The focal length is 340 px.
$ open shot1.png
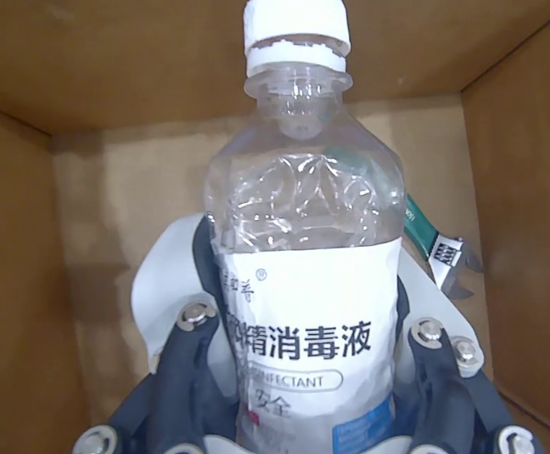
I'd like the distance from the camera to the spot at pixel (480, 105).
25.8 centimetres
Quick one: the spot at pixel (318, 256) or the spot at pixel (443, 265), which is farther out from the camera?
The spot at pixel (443, 265)
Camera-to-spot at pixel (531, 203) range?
21.8 centimetres
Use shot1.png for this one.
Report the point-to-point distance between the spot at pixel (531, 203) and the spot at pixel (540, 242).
2.8 centimetres
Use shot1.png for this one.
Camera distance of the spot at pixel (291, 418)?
9.0 centimetres
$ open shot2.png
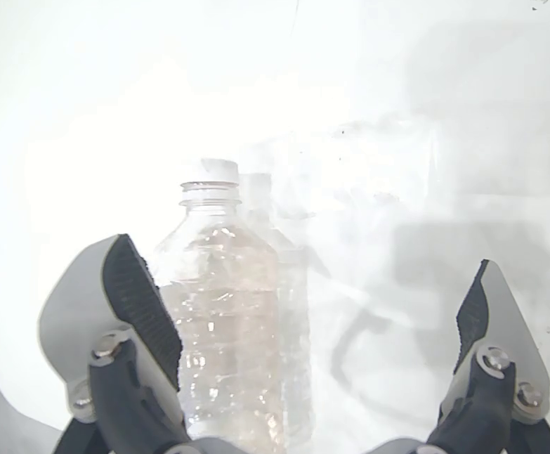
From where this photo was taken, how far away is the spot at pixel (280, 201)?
19.9 centimetres
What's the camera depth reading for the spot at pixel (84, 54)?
25.0 centimetres
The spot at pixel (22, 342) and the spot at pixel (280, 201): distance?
26.4 centimetres
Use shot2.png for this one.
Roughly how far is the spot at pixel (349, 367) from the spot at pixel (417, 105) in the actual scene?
14.9 centimetres
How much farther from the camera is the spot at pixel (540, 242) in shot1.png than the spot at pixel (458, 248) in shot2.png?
4.9 centimetres
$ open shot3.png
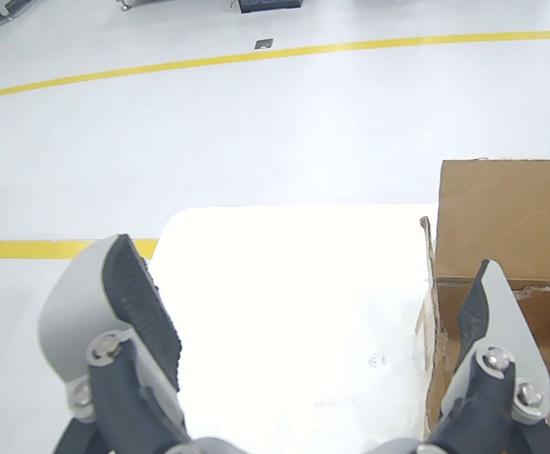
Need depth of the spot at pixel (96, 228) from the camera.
161.5 centimetres
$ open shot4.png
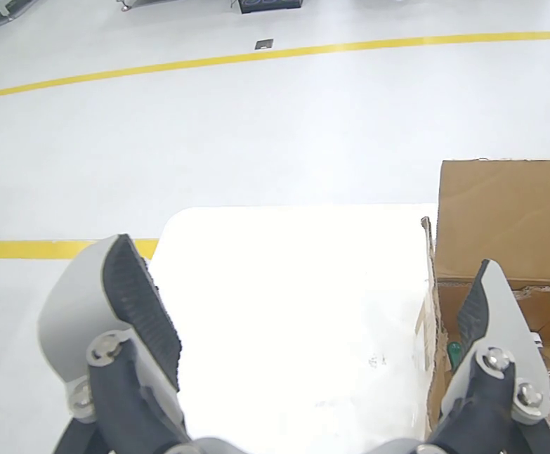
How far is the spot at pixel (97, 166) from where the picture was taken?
188.3 centimetres
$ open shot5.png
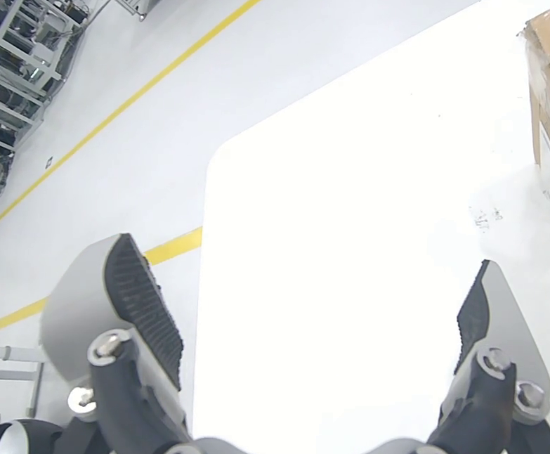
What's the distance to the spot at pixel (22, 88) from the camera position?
417.3 centimetres
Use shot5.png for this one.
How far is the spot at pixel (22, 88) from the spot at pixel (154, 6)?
218.8 centimetres
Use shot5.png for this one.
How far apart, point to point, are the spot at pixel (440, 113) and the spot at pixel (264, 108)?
134.9 centimetres
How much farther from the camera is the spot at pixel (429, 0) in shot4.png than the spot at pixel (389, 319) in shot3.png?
174.9 centimetres
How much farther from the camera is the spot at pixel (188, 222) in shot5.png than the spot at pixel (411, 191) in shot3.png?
34.2 centimetres
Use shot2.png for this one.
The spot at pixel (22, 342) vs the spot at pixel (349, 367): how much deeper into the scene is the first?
10.6 centimetres
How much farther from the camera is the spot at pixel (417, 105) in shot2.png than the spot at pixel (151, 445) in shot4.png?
10.6 centimetres
